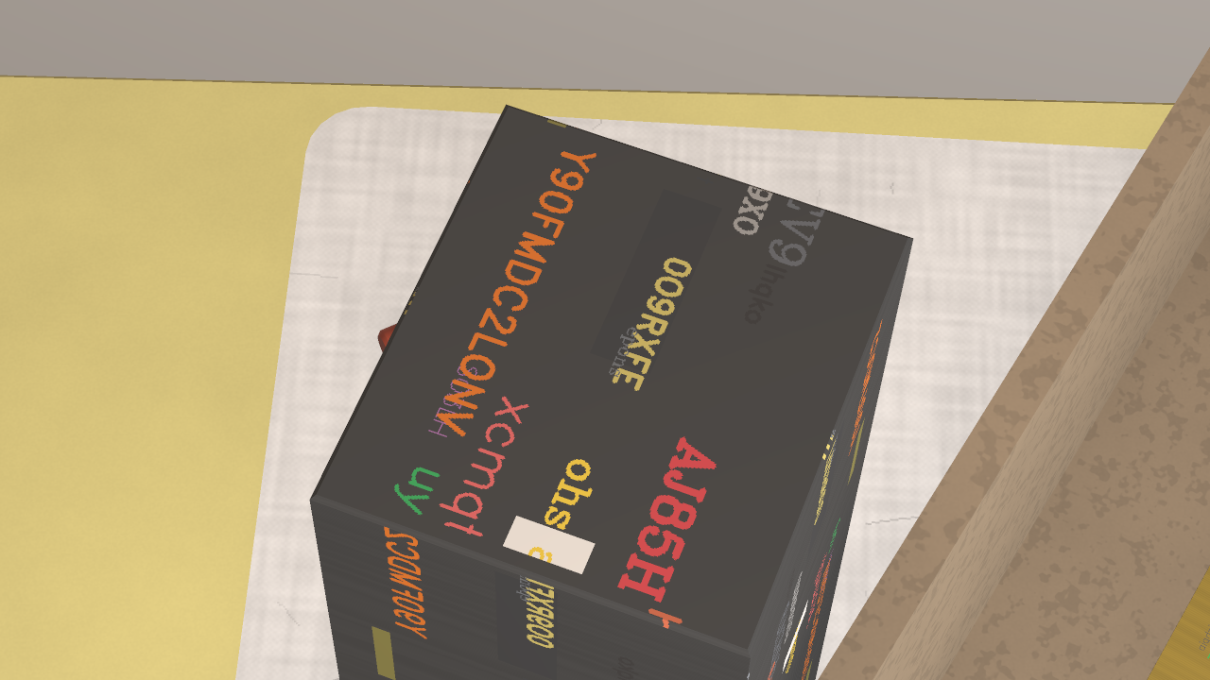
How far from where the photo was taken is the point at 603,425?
1.331 feet

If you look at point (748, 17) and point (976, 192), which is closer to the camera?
point (976, 192)

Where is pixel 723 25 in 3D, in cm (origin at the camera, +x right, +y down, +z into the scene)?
(4.6, -12.3, 104.0)

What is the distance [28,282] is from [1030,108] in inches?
10.19

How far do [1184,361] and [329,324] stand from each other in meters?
0.21

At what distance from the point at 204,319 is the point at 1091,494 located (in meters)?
0.22

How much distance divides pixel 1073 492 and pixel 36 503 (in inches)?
9.64

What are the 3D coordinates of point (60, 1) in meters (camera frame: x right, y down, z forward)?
(-0.211, -0.131, 1.033)

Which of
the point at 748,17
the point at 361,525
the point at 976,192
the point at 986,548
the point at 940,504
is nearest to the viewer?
the point at 361,525

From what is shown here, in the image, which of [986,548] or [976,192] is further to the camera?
[976,192]

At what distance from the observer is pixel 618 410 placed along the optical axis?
0.41 meters

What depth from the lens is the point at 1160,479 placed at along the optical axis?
0.63 meters

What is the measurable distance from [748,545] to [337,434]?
0.26 m

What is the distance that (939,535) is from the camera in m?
0.49

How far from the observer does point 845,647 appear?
1.585 ft

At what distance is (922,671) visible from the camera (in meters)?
0.56

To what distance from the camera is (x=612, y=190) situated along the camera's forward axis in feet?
1.40

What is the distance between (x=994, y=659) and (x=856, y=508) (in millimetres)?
50

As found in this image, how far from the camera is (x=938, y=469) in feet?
2.09

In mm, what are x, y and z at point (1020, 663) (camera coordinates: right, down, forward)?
(95, 74, 609)

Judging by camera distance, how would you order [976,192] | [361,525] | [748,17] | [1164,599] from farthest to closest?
[748,17]
[976,192]
[1164,599]
[361,525]

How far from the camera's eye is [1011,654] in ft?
2.00
